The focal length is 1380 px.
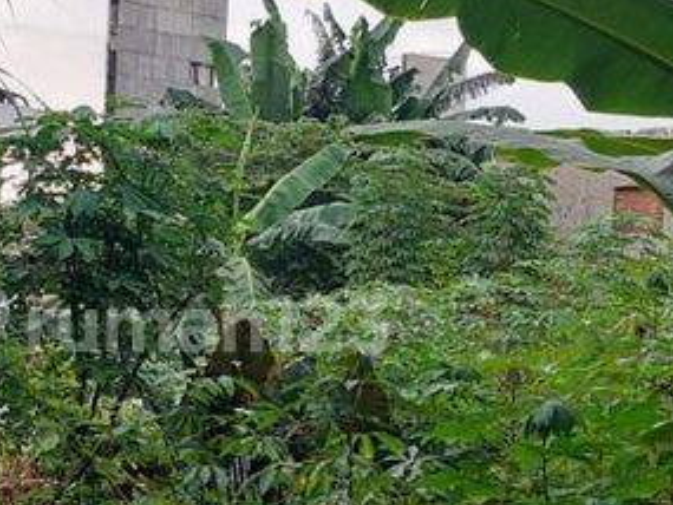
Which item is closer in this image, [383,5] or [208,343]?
[383,5]

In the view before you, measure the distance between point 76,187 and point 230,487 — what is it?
1325 mm

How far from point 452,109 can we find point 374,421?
1608 cm

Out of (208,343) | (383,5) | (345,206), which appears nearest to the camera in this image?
(383,5)

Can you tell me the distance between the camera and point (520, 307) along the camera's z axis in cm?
599

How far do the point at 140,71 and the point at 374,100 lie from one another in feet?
27.8

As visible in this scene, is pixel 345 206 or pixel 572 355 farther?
pixel 345 206

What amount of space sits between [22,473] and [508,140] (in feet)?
7.86

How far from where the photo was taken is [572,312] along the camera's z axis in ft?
17.0

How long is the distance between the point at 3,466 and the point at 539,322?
2.04 metres

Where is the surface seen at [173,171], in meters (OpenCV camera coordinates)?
(-0.62, -0.31, 5.24)

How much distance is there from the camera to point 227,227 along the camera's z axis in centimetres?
553

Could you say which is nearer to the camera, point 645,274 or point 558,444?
point 558,444

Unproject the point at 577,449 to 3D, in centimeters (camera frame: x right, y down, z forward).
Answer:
(61, 51, 361)

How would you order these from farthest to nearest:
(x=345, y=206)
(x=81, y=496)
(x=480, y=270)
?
(x=345, y=206) → (x=480, y=270) → (x=81, y=496)

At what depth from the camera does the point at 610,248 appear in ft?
24.5

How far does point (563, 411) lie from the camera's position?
3354 millimetres

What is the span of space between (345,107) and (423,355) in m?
13.9

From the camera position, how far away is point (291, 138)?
1180 centimetres

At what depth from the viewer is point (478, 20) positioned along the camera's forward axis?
3.43 metres

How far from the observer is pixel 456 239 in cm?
987

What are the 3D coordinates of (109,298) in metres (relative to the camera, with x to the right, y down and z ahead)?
(-0.86, 0.17, 5.17)

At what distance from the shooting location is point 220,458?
489 cm
